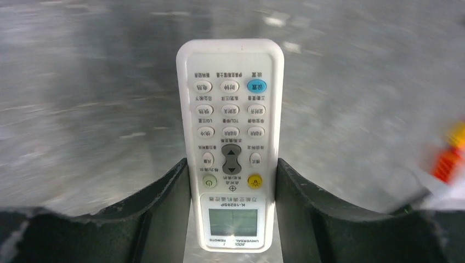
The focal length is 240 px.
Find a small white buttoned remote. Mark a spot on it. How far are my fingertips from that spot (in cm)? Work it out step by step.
Where the fingertips would meet: at (233, 161), depth ≈ 14.9 cm
Small white buttoned remote: at (230, 68), depth ≈ 10.5 cm
Ahead = object depth - fingertip depth = 10.5 - 14.9 = -4.4 cm
Right of the fingertips ≈ -0.1 cm
Down from the fingertips ≈ -4.7 cm
Total distance = √(ahead² + right² + down²) = √((-4.4)² + (-0.1)² + (-4.7)²) = 6.4 cm
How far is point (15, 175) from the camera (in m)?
0.130
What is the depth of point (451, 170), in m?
0.444
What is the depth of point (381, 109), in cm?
28.3
